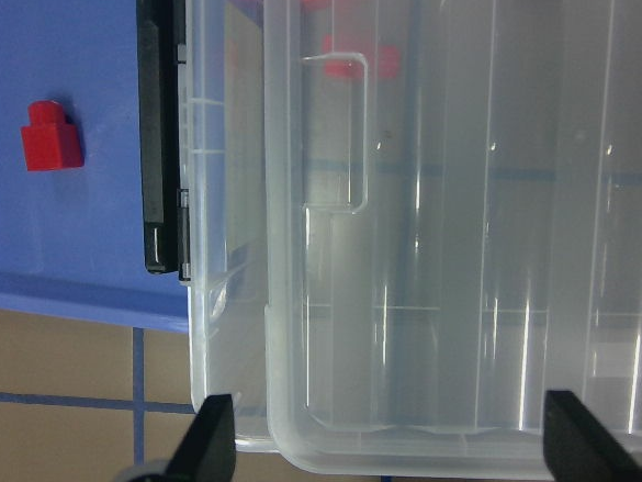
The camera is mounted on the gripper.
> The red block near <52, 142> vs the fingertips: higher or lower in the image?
higher
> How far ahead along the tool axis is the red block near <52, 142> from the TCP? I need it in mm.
about 266 millimetres
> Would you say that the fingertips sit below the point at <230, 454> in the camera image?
no
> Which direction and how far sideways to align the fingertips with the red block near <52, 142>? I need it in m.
left: 0.256 metres
